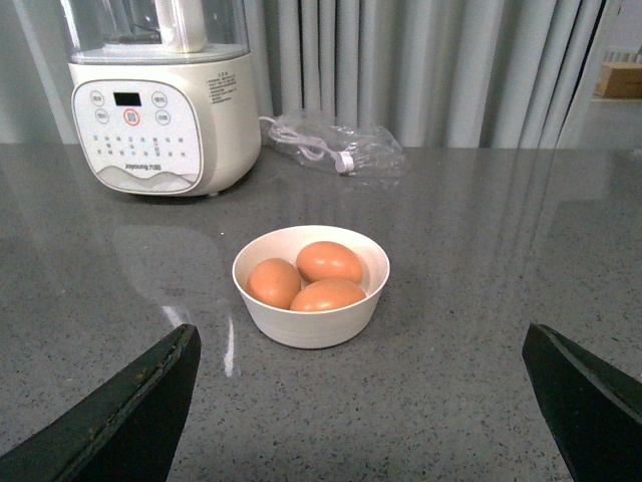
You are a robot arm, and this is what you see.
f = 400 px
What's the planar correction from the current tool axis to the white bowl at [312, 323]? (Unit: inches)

left 0.6 in; down 4.2 in

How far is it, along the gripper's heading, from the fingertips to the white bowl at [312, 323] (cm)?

approx. 12.8 cm

